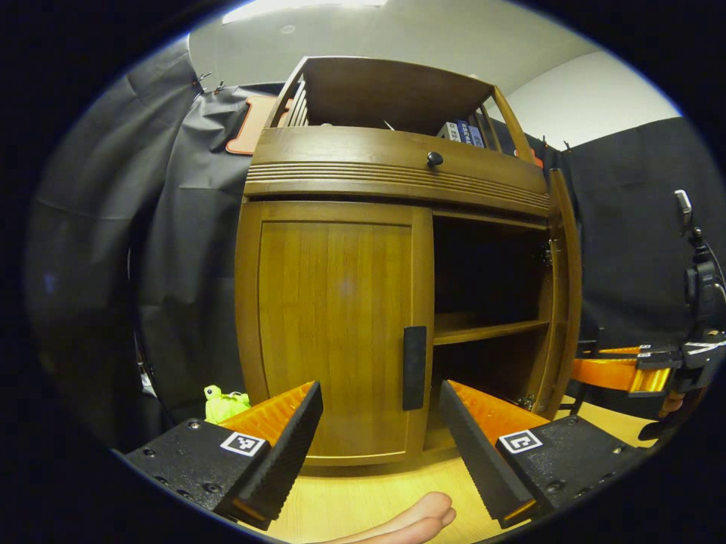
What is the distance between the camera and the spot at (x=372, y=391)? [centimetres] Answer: 30.7 centimeters
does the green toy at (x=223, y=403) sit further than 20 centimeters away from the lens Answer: yes
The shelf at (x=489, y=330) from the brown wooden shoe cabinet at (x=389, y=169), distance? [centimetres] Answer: 33.3 centimeters
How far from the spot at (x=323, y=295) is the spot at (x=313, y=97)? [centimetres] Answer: 70.5 centimeters
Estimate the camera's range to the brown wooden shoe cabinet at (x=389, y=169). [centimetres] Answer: 33.1 centimeters
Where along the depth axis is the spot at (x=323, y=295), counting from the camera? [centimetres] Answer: 30.9 centimeters
